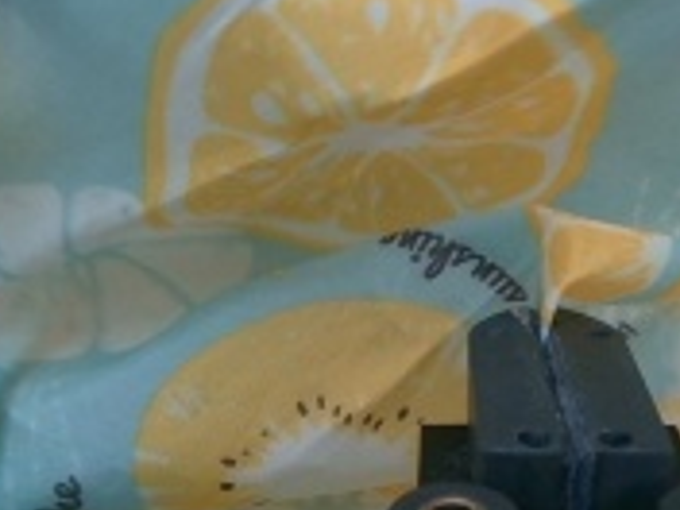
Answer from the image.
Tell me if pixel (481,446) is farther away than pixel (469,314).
No.

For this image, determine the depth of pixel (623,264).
Roughly 11.5 cm.

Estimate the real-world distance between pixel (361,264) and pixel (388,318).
Roughly 1.2 cm.

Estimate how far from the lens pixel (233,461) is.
Roughly 13.2 cm.

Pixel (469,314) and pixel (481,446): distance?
Roughly 4.1 cm.

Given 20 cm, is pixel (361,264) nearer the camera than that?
Yes.

